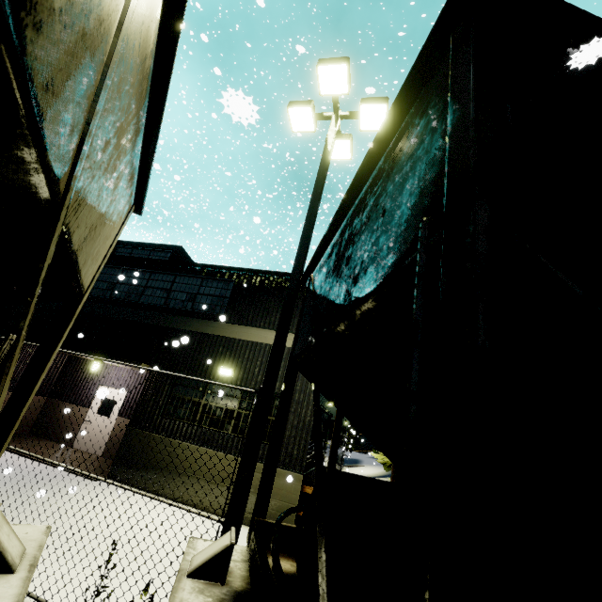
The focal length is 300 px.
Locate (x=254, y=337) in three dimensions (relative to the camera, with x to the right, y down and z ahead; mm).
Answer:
(-1606, 1249, 10383)

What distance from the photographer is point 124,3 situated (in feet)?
3.63

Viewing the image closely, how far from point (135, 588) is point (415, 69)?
6981mm

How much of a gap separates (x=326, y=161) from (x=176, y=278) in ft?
26.9

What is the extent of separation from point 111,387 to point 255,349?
7.26 meters

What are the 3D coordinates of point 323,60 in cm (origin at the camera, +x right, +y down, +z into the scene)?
(48, -516, 647)

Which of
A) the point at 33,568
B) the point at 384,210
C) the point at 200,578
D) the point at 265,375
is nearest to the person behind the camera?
the point at 384,210

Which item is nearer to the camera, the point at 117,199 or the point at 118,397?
the point at 117,199

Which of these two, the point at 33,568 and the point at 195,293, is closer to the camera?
the point at 33,568

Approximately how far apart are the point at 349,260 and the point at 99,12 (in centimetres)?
160

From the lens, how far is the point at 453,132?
3.43 feet

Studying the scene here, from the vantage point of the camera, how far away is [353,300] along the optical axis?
1700mm

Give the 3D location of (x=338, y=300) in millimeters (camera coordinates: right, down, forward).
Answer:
(252, -3, 2041)

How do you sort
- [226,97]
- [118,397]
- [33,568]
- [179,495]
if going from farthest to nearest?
[118,397], [179,495], [33,568], [226,97]

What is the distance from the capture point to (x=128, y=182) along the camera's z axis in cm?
247

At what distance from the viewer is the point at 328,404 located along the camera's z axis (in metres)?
11.6

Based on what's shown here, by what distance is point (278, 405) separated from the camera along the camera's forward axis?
321 cm

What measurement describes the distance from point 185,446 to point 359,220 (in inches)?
379

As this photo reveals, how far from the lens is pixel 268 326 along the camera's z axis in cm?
1045

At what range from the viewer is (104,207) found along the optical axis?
210 cm

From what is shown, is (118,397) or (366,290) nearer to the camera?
(366,290)

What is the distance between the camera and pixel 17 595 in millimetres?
1577

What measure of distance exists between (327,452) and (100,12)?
50.1ft
